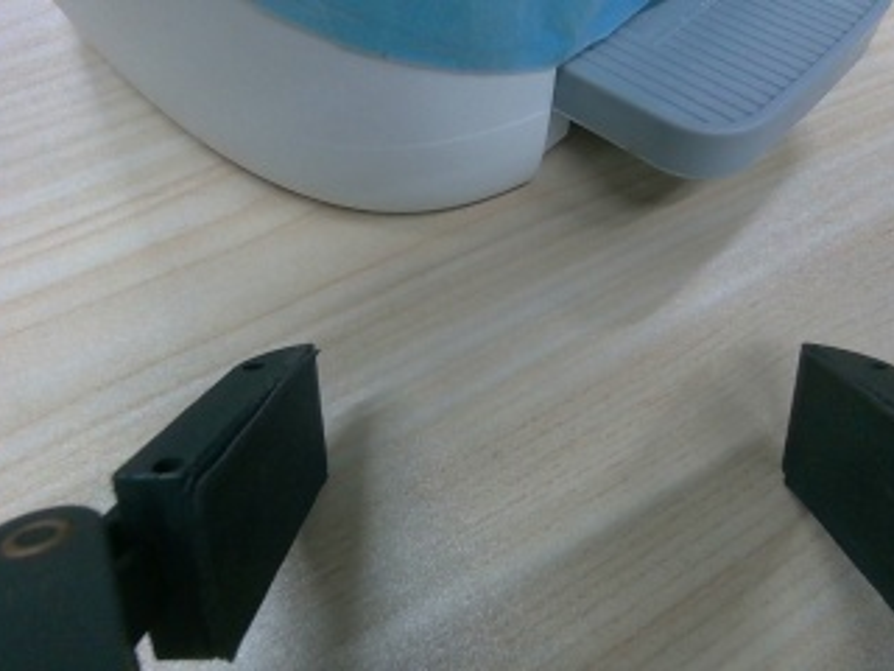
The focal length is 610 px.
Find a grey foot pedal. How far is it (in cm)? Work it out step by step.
Location: (719, 74)
Edges: (557, 89), (828, 89)
Size in the image = 828 − 557 = 271 px
Actual size ≈ 5.2 cm
Distance = focal length × actual size / size in the image = 610 × 5.2 / 271 = 11.7 cm
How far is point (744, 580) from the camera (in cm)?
10.0
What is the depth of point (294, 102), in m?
0.110
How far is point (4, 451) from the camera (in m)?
0.107
